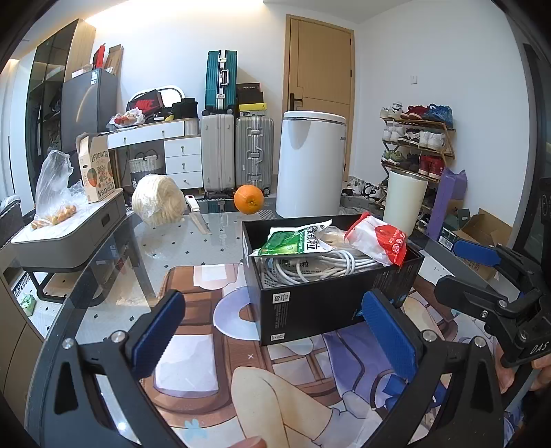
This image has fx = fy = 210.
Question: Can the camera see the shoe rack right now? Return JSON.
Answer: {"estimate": true}

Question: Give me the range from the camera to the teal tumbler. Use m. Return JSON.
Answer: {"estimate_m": null}

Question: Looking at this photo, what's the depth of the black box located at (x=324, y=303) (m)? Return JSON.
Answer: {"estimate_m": 0.166}

